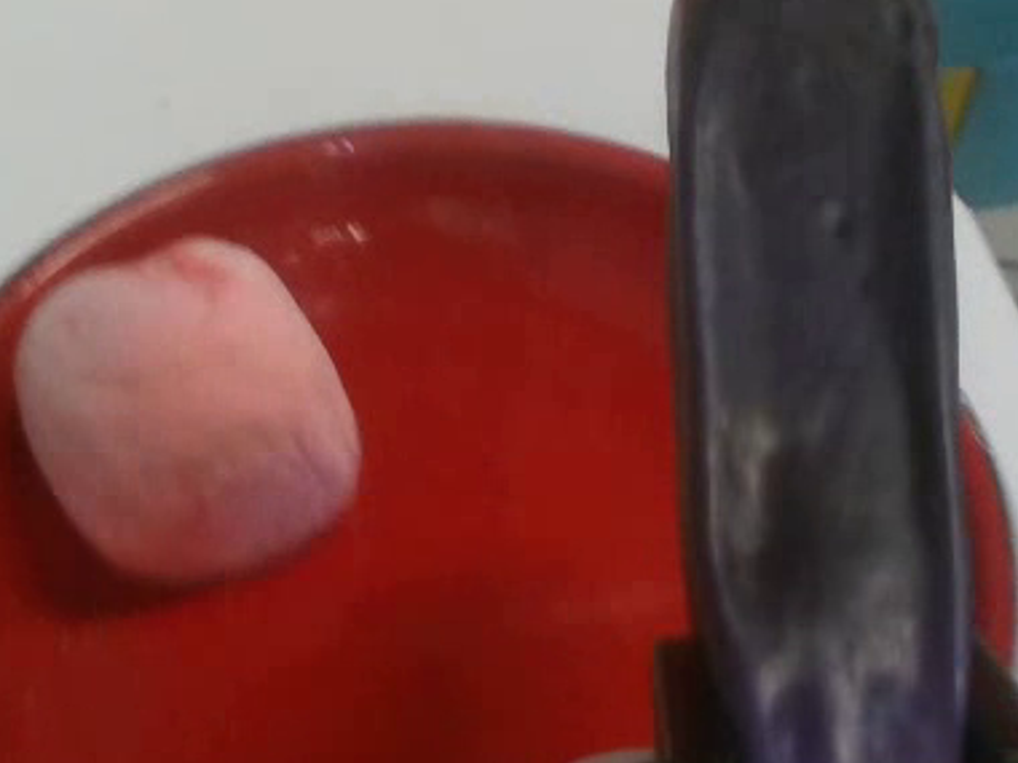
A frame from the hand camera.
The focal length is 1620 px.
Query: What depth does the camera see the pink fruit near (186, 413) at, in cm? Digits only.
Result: 33.2
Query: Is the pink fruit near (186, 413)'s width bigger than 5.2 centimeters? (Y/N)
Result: Y.
